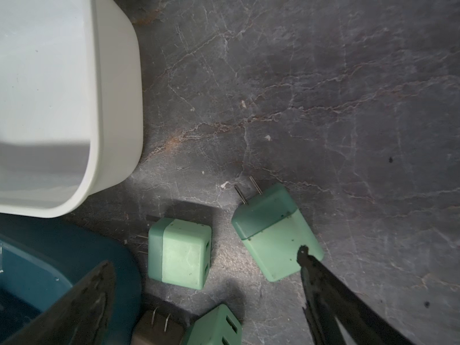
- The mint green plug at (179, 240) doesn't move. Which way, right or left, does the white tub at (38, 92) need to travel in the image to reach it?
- right
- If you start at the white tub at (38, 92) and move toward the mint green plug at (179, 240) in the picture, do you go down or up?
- down
